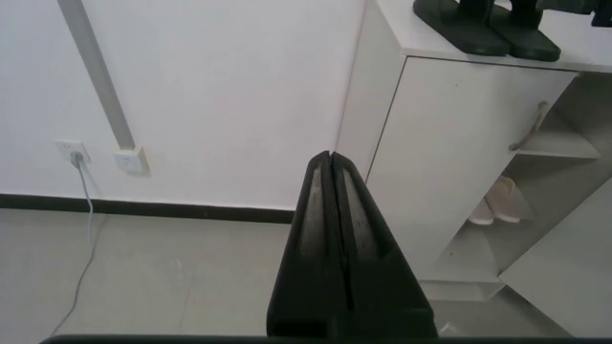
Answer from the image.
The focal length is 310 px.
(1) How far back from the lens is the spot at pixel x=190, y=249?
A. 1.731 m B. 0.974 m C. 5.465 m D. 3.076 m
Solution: B. 0.974 m
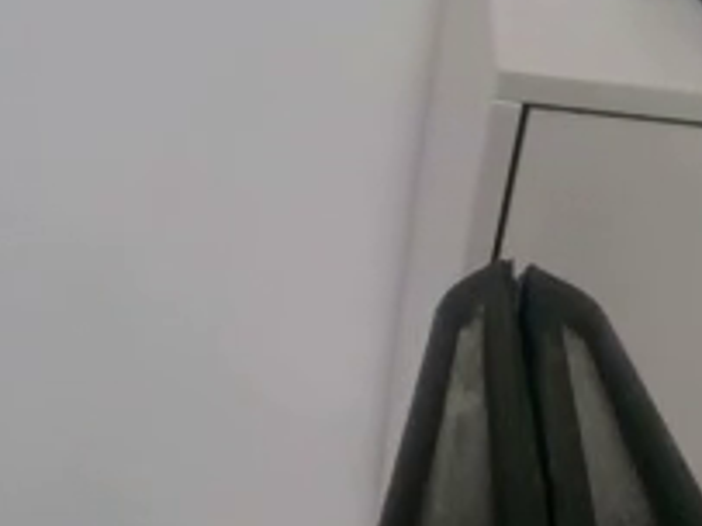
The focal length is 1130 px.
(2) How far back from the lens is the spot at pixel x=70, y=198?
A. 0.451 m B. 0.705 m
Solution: B. 0.705 m
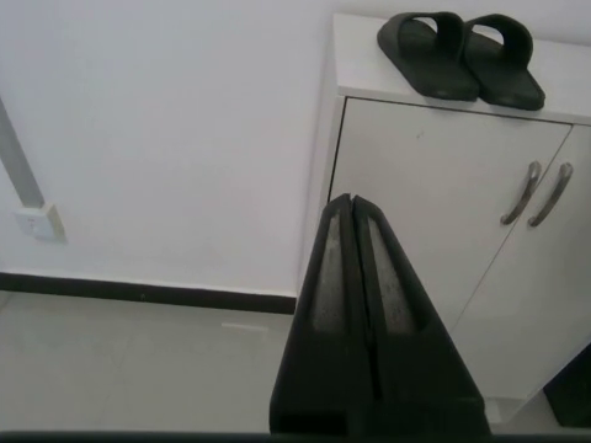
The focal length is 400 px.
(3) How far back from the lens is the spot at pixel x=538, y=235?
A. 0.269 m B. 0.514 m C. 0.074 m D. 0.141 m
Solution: B. 0.514 m
